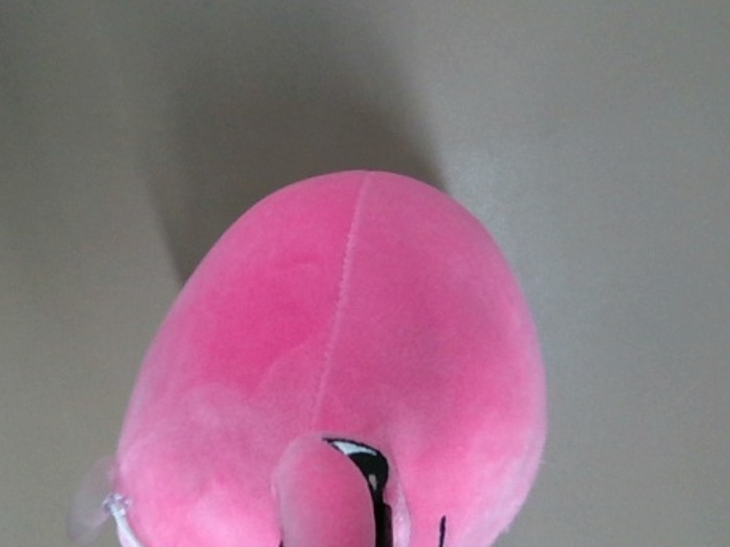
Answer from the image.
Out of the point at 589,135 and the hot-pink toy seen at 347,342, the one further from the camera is the point at 589,135.
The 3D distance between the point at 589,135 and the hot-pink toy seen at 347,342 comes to 0.246m.
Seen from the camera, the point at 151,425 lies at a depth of 0.177m.
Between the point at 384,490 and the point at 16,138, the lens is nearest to the point at 384,490.
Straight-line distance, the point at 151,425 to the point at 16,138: 0.275m.
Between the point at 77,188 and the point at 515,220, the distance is 0.262m.
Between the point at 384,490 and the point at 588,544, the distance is 0.325m.
